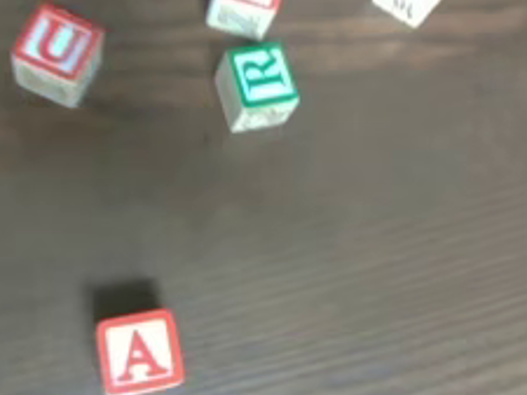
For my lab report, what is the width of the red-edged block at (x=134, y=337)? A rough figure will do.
About 0.03 metres.
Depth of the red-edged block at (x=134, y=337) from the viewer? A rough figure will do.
About 0.30 metres.
